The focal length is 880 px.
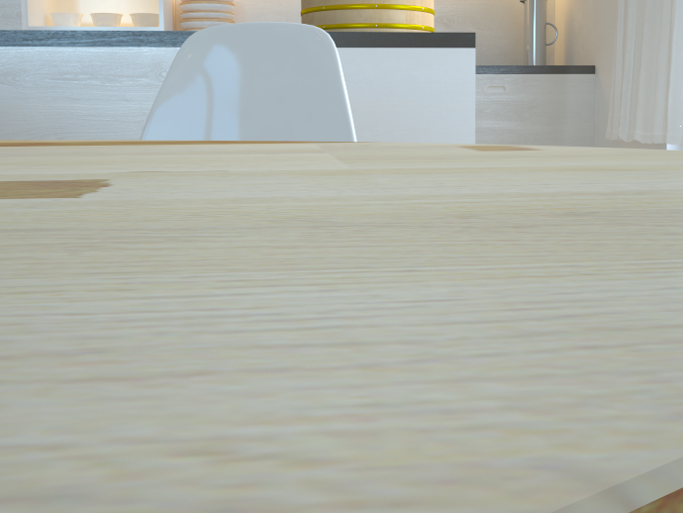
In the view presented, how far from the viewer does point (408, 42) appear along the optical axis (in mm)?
2183

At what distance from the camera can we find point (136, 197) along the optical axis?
0.35 meters

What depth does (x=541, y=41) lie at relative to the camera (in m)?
4.35

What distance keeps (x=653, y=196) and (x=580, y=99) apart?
3.94m

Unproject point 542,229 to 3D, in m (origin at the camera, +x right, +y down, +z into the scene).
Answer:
(0.06, -0.01, 0.25)

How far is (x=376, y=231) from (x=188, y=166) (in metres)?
0.30

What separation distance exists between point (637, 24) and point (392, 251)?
3482 millimetres

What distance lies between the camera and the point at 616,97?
11.9 ft

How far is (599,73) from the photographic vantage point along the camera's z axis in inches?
158

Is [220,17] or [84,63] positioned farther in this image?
[220,17]

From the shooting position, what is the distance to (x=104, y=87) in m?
2.14

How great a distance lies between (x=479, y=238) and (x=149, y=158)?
42 cm

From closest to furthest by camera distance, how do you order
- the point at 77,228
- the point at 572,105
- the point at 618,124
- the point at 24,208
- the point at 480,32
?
the point at 77,228
the point at 24,208
the point at 618,124
the point at 572,105
the point at 480,32

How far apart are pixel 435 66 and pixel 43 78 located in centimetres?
97

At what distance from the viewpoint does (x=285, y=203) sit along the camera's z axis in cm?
32

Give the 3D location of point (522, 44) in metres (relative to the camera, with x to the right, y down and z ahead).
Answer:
(0.97, -1.14, 4.59)

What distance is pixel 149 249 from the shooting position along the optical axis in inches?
8.9

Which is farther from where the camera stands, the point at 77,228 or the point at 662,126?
the point at 662,126

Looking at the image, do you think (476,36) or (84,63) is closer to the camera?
(84,63)

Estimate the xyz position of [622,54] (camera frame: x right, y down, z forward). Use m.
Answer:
(1.18, -0.84, 3.58)

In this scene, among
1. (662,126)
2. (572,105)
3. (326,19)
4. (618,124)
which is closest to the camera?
(326,19)

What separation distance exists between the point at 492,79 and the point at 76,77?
7.73 ft

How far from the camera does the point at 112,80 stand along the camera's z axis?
214 cm
